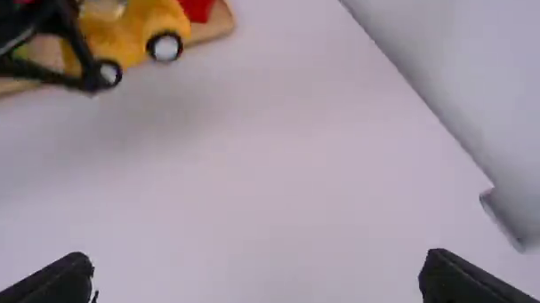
The move that takes the tool tip to the red block at (199, 0), in its own frame, is 3.1 in left, 1.6 in up and 16.9 in forward.
